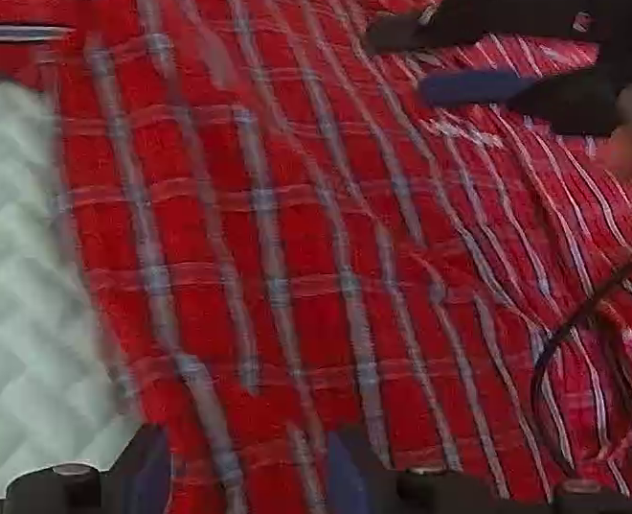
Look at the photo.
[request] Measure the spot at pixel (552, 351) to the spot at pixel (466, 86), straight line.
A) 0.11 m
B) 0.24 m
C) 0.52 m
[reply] A
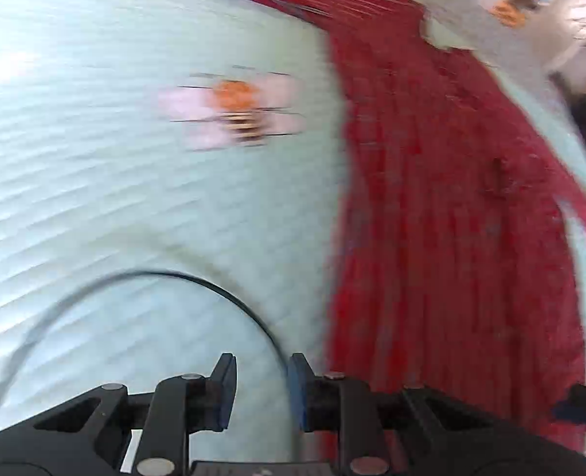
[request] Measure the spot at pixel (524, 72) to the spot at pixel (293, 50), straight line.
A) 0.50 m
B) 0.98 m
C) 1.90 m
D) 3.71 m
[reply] B
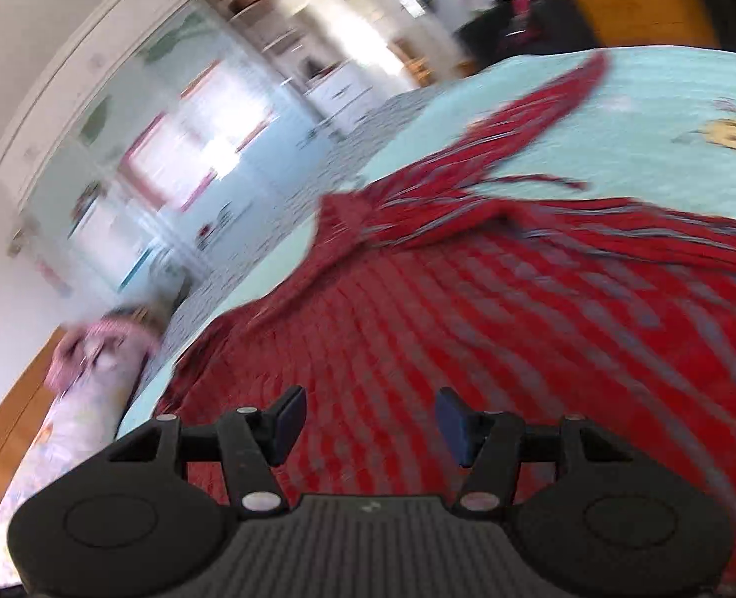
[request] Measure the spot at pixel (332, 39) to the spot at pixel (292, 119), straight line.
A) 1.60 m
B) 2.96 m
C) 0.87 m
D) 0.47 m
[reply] C
